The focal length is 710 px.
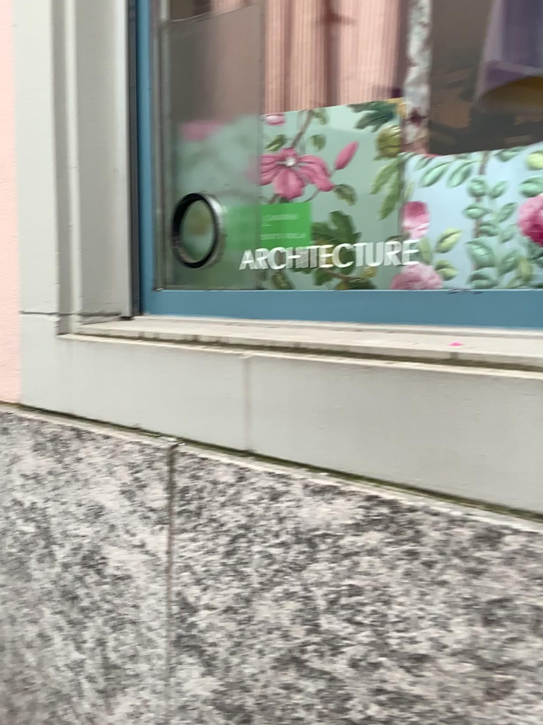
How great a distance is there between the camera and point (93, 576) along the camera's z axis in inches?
46.4

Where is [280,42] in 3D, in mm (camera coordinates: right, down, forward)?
(18, -667, 1470)

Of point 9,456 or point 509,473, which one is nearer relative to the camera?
point 509,473

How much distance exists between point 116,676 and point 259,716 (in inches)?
12.1

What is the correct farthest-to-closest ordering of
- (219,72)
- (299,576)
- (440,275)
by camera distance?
(219,72)
(440,275)
(299,576)

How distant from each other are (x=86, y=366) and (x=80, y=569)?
34cm

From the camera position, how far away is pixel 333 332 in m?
0.92

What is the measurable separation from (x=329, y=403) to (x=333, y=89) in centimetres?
85

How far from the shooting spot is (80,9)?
1246 mm

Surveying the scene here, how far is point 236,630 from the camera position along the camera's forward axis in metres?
0.96

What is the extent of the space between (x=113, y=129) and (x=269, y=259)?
0.39 meters

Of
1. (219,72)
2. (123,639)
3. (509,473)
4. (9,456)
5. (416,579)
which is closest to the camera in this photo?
(509,473)

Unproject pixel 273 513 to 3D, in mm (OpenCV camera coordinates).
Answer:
(2, 191, 904)

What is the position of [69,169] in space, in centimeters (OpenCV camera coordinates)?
(-36, -34, 126)

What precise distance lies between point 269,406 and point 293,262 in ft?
1.17

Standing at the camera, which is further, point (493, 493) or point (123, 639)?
point (123, 639)

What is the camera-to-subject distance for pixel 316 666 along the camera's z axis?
866mm

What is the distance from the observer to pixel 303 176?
4.19ft

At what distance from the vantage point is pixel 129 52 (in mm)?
1309

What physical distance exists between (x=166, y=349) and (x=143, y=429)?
0.13m

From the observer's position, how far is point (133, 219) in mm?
1335

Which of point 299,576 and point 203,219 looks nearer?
point 299,576

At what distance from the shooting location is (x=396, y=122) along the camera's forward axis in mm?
1179
